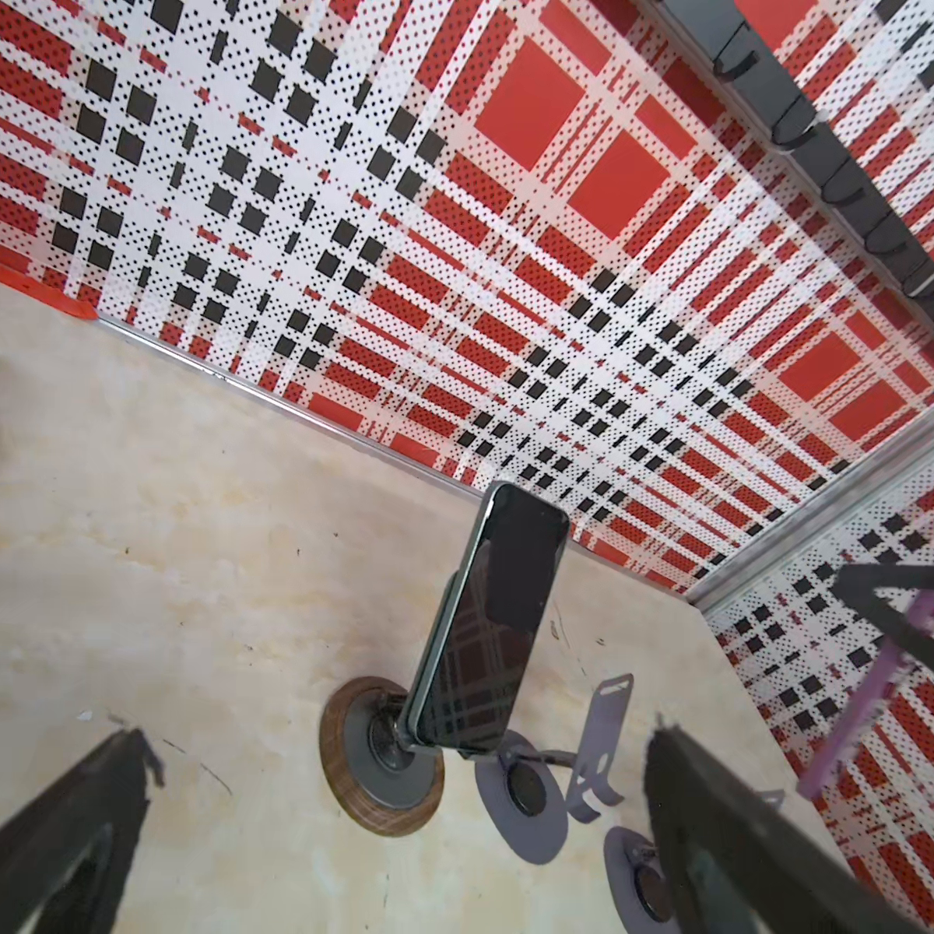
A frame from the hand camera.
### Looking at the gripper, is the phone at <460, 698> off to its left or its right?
right

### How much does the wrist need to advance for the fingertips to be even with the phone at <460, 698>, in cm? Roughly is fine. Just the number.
15

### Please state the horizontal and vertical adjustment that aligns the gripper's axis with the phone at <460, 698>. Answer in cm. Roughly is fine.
4 to the right, then 16 down

